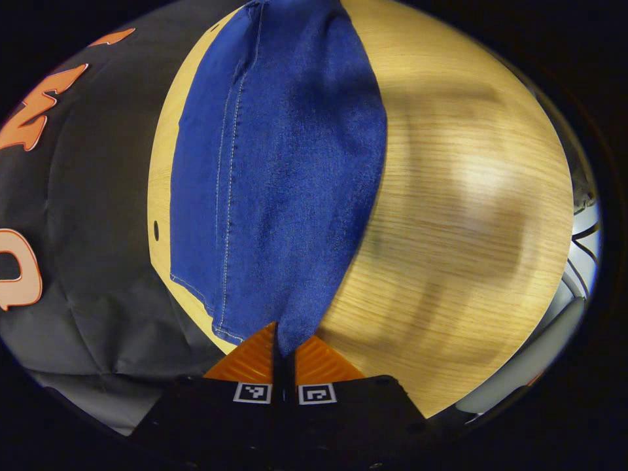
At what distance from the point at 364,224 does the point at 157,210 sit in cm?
55.8

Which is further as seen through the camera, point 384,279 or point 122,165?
point 122,165

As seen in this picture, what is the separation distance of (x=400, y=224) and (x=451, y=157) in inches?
1.92

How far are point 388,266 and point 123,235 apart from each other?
0.800 m

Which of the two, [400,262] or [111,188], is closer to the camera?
[400,262]

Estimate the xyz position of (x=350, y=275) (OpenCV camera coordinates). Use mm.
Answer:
(23, 27, 123)

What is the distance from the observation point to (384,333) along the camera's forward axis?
0.363ft

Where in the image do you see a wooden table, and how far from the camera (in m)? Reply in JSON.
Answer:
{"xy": [455, 215], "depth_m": 0.084}

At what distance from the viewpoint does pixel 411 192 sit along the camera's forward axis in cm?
9.7

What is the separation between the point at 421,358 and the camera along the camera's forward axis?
9.5 centimetres

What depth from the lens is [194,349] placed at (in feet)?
1.957

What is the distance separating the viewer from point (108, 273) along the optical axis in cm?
44.1

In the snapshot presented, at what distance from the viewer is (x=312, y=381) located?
0.071 m

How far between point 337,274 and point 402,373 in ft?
0.303

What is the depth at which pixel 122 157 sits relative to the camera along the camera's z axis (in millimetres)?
444

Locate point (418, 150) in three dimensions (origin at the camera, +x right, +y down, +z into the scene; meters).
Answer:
(0.056, -0.049, 0.090)

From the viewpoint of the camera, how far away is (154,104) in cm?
46.9

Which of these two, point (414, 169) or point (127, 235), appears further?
point (127, 235)
